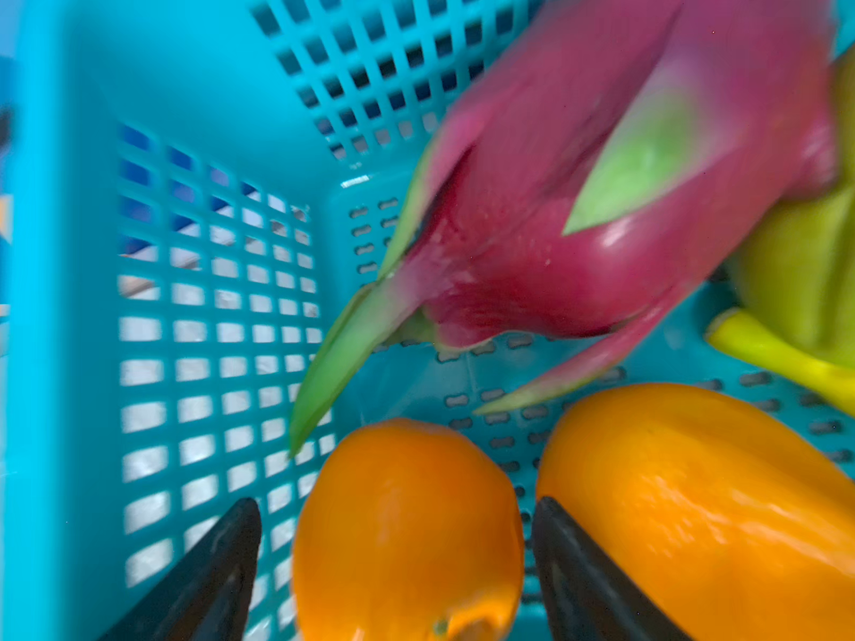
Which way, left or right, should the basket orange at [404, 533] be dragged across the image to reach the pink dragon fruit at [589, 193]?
right
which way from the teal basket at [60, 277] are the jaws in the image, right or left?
right
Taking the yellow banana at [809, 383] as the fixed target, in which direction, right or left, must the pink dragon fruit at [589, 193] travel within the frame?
right
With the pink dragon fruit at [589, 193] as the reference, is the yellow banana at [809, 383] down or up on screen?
down
